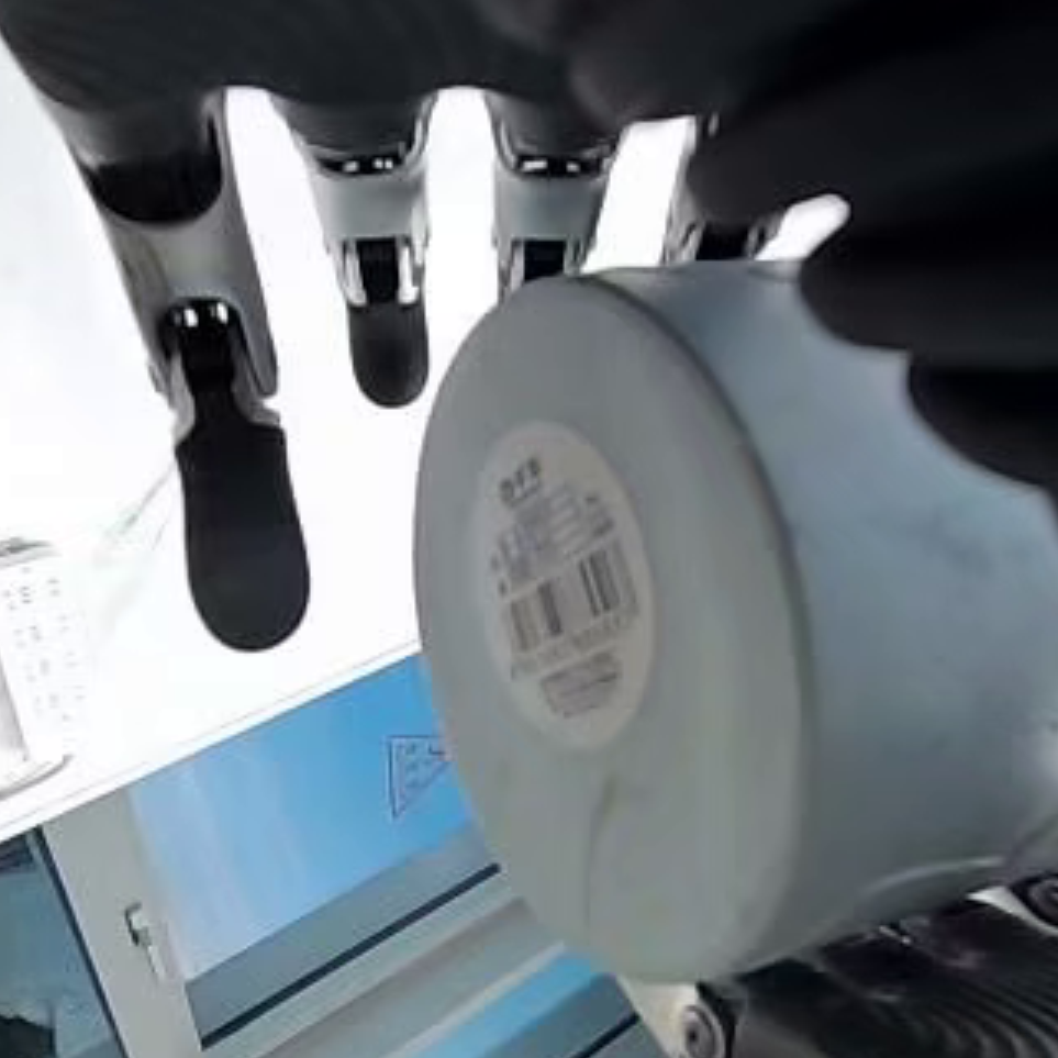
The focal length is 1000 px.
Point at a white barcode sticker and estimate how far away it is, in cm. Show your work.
Location: (568, 604)
Edges: (533, 423), (598, 746)
Apparent size = √((598 − 533)² + (746 − 423)²) = 329 px
Real size ≈ 3.8 cm
Distance from the camera = focal length × real size / apparent size = 1000 × 3.8 / 329 = 11.6 cm
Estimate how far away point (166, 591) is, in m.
0.940
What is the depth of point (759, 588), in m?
0.091
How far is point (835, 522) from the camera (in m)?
0.088
